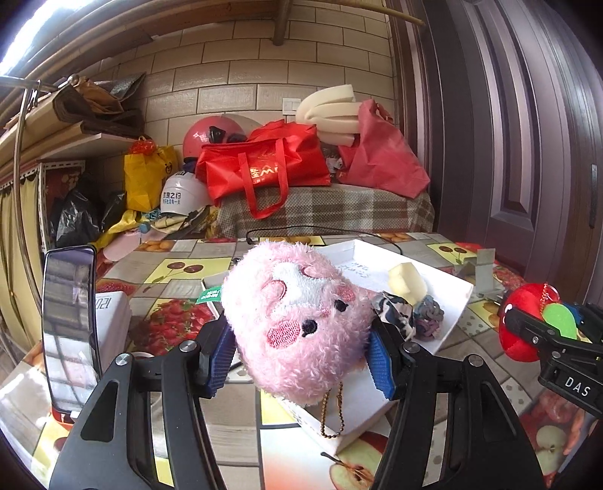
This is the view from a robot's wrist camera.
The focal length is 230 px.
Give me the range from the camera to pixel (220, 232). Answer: 69.8 cm
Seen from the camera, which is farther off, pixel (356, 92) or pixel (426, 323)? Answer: pixel (356, 92)
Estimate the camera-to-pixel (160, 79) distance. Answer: 75.3 cm
